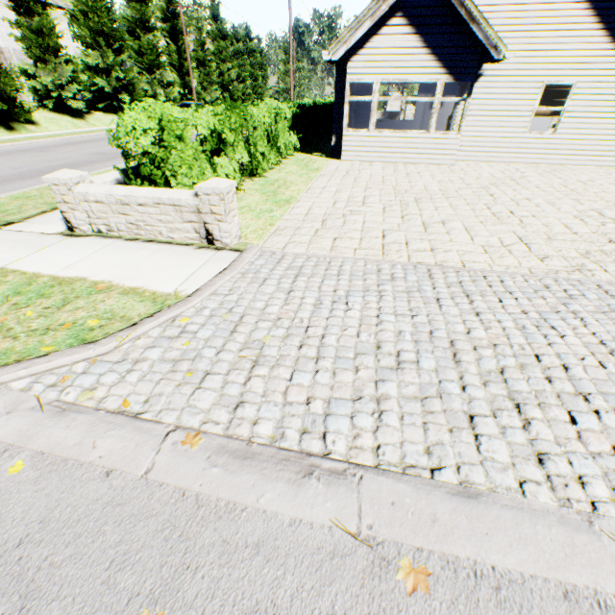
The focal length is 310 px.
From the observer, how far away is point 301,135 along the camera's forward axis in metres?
12.9

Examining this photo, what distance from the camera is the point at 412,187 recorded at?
8.43 metres

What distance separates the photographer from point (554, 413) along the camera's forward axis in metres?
2.30

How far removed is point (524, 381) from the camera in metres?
2.56

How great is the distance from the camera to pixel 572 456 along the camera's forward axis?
2.04 metres

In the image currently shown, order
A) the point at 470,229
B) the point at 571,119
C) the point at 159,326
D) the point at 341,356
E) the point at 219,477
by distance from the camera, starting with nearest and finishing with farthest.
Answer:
1. the point at 219,477
2. the point at 341,356
3. the point at 159,326
4. the point at 470,229
5. the point at 571,119

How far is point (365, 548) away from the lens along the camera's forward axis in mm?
1630

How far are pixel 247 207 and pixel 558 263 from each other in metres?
5.76

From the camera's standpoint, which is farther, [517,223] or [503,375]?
[517,223]

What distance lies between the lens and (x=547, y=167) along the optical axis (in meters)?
11.2

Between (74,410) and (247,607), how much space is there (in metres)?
1.84

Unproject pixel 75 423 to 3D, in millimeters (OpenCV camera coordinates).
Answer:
(-1691, 844, 2240)

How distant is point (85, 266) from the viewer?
4.13 meters

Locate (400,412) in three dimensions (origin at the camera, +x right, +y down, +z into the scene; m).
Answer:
(0.70, 0.79, 2.32)

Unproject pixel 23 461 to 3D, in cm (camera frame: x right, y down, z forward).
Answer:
(-185, 100, 200)

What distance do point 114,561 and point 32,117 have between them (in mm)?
25593

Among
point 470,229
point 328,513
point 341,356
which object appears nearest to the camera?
point 328,513

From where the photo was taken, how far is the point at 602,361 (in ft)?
8.98

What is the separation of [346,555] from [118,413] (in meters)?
1.84

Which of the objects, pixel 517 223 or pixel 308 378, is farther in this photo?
pixel 517 223

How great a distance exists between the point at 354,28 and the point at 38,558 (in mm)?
12740

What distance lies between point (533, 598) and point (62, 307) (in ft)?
14.4

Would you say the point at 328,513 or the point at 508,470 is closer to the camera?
the point at 328,513
